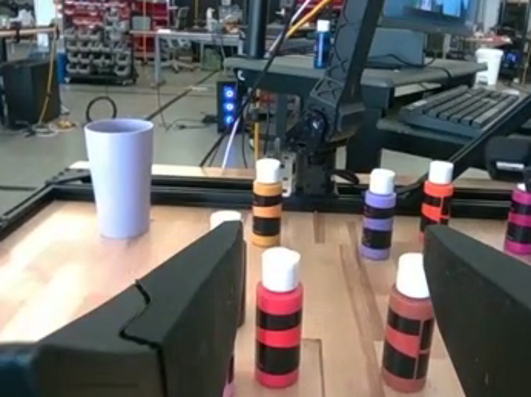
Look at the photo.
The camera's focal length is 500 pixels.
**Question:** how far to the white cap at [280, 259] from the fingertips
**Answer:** I'd put it at 241 millimeters.

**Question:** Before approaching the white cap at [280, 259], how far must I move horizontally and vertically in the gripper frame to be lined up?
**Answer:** Shift 18 millimeters left and 130 millimeters down.

